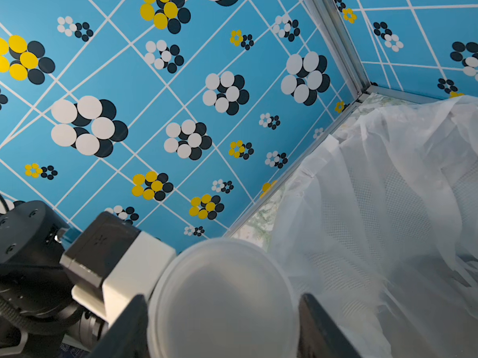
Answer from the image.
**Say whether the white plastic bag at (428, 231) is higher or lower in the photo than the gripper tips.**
Higher

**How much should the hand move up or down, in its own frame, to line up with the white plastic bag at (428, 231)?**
Down: 14.4 cm

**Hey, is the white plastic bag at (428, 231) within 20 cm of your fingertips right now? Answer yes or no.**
No

